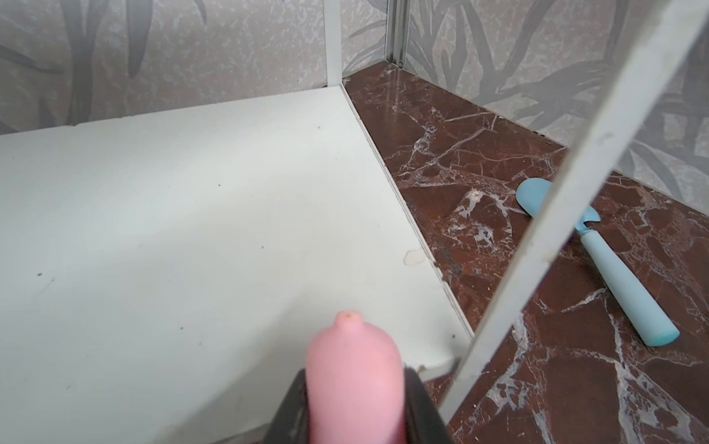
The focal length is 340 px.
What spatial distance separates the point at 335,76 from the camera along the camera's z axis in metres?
0.25

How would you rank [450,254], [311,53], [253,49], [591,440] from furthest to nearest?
[311,53], [253,49], [450,254], [591,440]

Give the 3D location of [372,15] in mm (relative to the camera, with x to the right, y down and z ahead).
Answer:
(35, -373, 623)

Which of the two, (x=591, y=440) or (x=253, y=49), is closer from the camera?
(x=591, y=440)

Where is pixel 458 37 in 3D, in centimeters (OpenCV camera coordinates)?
(19.0, -31.3, 58.7)

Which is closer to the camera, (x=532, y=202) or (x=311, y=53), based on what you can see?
(x=532, y=202)

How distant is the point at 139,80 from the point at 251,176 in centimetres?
36.2

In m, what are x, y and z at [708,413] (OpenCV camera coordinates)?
(0.267, 0.134, 0.261)

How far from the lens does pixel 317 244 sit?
0.509ft

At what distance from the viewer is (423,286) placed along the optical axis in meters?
0.14

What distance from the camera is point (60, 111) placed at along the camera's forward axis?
1.294 ft

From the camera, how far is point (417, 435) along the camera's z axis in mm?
72

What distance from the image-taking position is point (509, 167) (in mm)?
441

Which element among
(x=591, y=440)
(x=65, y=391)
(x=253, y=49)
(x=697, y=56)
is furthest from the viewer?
(x=253, y=49)

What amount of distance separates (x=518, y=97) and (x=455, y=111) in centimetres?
13.0

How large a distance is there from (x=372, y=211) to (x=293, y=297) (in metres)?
0.06

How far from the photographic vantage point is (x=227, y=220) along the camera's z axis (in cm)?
16.5

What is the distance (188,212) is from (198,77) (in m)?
0.39

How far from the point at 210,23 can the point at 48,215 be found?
382 millimetres

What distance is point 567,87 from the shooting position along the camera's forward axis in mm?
497

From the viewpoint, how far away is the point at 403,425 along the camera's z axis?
82 mm

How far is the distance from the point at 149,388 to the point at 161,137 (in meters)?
0.14

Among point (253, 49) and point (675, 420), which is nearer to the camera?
point (675, 420)
